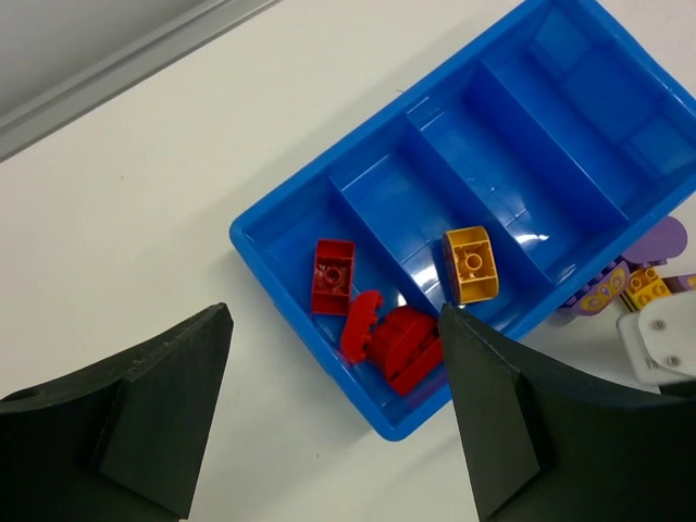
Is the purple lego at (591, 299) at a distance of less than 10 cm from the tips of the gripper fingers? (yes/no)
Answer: No.
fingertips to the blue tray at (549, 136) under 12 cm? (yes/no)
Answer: No.
